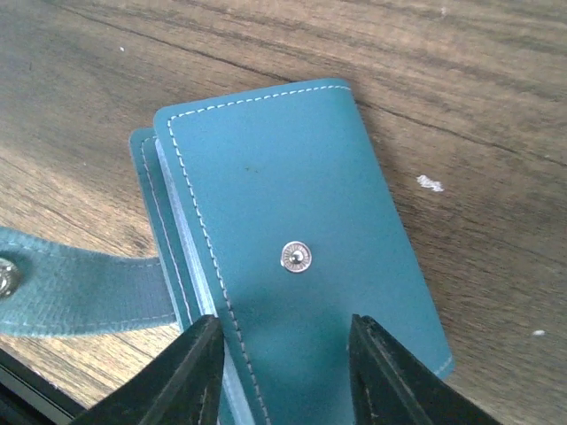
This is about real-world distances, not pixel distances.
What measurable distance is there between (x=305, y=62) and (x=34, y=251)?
11.4cm

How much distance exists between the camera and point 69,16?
175 mm

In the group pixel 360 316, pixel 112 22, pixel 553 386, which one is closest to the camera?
pixel 360 316

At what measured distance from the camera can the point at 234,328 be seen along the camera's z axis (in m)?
0.089

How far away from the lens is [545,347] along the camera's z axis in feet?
0.377

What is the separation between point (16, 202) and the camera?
183 mm

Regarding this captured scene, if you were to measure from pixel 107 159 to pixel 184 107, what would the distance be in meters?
0.089

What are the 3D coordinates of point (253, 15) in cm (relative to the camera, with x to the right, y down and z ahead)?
(-1.2, -8.4, 14.6)

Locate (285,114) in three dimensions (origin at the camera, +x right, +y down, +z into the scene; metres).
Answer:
(0.001, -0.030, 0.105)

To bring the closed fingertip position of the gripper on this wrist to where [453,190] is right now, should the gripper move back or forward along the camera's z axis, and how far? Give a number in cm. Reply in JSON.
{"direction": "forward", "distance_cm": 2.8}

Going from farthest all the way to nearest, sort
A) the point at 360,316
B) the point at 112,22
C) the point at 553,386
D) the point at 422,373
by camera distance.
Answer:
1. the point at 112,22
2. the point at 553,386
3. the point at 360,316
4. the point at 422,373

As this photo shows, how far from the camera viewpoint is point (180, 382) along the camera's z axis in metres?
0.062

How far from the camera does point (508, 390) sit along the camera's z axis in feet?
0.386

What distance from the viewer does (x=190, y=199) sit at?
0.303 ft

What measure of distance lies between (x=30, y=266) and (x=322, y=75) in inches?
4.56

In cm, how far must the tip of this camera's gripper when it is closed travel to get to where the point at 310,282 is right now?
1.6

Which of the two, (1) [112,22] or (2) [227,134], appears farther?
(1) [112,22]

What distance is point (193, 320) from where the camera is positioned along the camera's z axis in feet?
0.335

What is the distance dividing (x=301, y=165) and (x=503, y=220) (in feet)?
0.245

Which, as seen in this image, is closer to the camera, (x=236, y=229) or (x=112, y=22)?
(x=236, y=229)

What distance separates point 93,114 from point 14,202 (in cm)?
6.7

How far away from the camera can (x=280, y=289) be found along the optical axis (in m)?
0.094

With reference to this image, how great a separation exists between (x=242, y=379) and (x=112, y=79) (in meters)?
0.152

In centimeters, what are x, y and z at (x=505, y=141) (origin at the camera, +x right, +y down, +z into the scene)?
(7.8, -2.5, 11.9)

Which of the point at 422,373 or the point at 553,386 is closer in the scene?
the point at 422,373

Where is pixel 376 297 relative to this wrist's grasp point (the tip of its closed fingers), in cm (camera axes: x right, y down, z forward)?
(2.7, -0.9, 0.8)

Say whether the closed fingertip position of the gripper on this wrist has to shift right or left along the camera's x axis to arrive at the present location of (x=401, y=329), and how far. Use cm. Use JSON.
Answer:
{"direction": "right", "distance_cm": 3.5}
